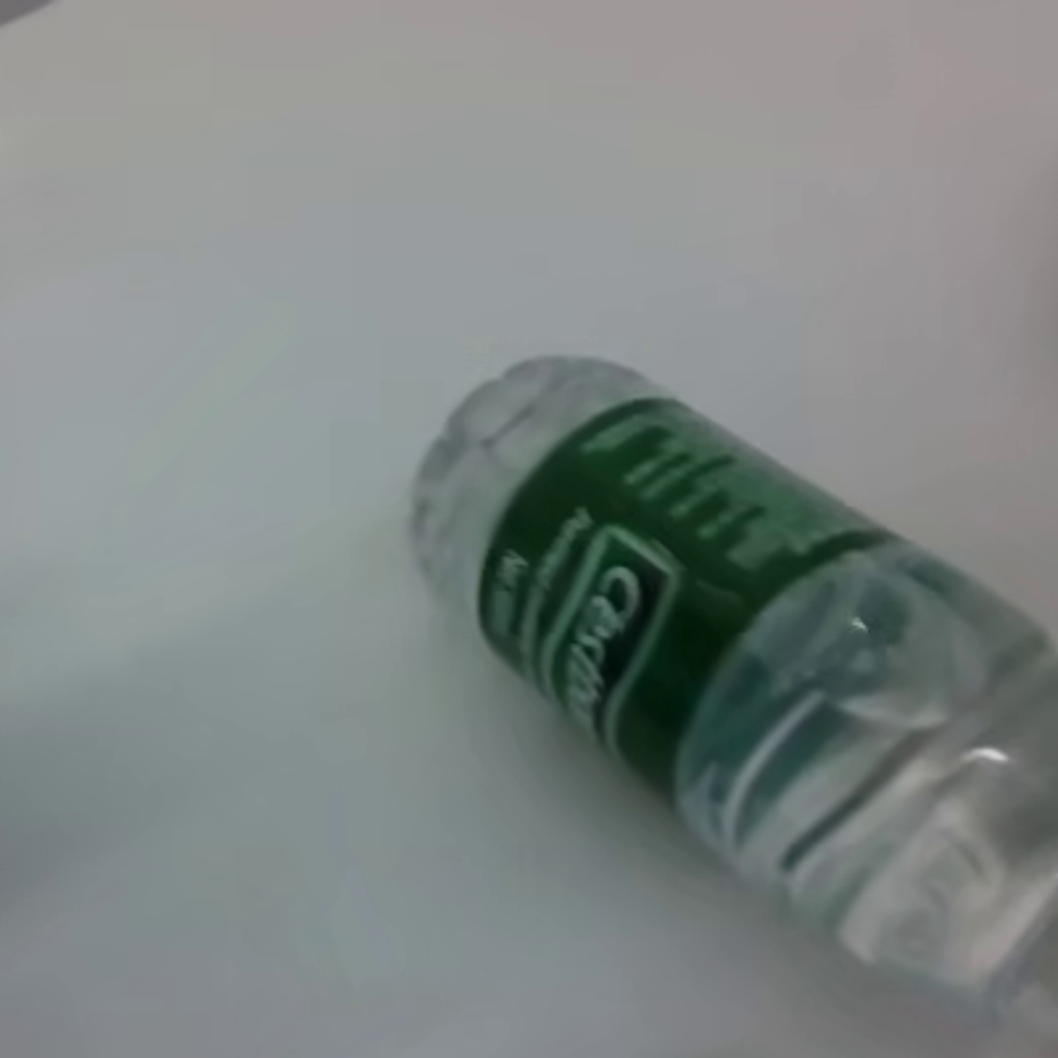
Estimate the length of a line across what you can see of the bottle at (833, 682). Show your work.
Actual size ≈ 5.8 cm
Edges: (716, 845), (928, 553)
Size in the image = sqrt((928 - 716)^2 + (845 - 553)^2) = 361 px
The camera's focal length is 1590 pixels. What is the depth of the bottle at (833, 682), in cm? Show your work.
Depth = focal length * actual size / size in the image = 1590 * 5.8 / 361 = 25.5 cm
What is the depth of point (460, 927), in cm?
30.2
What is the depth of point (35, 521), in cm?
41.4
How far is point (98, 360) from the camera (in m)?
0.451
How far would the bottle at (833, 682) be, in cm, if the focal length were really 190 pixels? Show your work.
Depth = focal length * actual size / size in the image = 190 * 5.8 / 361 = 3.1 cm
